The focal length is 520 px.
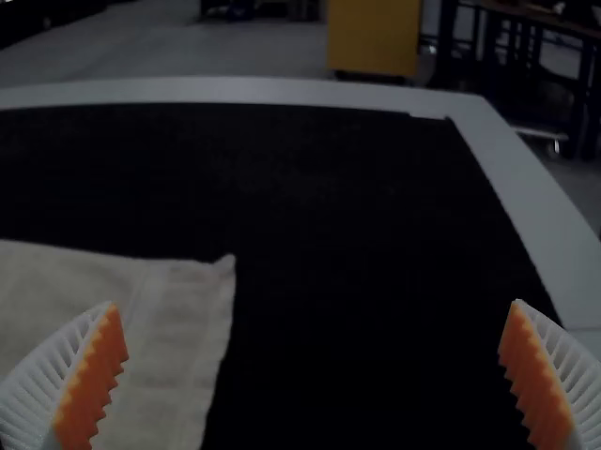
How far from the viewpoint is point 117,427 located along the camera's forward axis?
29.2 centimetres

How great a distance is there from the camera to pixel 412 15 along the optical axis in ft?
12.40

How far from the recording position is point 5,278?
407mm

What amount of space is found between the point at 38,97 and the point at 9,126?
24.5cm

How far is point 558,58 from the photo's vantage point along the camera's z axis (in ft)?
15.89

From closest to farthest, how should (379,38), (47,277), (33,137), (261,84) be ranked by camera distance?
1. (47,277)
2. (33,137)
3. (261,84)
4. (379,38)

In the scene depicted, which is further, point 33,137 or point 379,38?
point 379,38

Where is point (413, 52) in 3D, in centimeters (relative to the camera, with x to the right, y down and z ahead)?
(87.3, -152.1, 394.6)

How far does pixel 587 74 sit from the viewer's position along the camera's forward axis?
2.87 m

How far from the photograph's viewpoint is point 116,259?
0.46 m

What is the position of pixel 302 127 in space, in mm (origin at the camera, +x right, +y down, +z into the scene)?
(-7, -171, 805)

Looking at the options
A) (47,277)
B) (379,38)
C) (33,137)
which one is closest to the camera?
(47,277)

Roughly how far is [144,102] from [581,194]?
2657 millimetres

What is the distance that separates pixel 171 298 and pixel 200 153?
12.84 inches

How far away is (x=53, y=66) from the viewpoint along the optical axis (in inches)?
172.14

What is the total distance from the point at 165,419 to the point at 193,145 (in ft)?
1.59

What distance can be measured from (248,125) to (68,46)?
222.26 inches

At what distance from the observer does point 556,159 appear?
10.412 ft

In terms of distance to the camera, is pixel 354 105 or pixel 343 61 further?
pixel 343 61

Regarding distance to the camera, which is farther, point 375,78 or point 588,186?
point 375,78

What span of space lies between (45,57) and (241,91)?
5005 mm

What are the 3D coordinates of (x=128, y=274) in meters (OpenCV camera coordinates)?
(-0.159, 0.034, 0.435)

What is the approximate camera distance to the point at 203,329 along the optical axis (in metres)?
0.38
